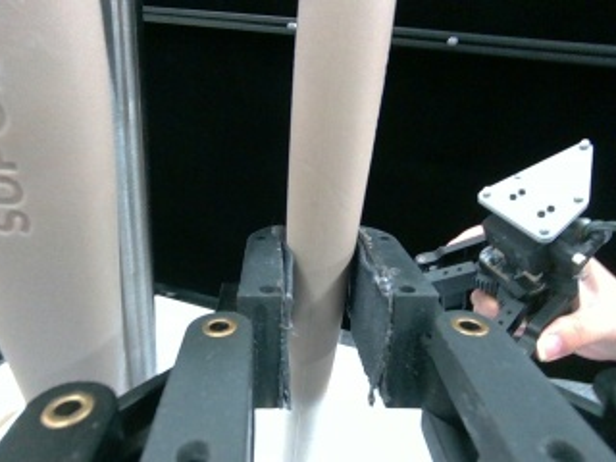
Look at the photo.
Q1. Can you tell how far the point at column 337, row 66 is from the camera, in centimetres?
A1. Depth: 7.3 centimetres.

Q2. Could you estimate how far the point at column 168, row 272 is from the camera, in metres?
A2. Approximately 1.500 metres.

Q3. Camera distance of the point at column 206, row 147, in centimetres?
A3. Approximately 124.7 centimetres.

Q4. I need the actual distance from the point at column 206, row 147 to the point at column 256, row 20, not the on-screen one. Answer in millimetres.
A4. The distance is about 387 millimetres.

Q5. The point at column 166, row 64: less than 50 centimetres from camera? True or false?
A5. false

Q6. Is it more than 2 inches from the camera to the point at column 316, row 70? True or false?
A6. true

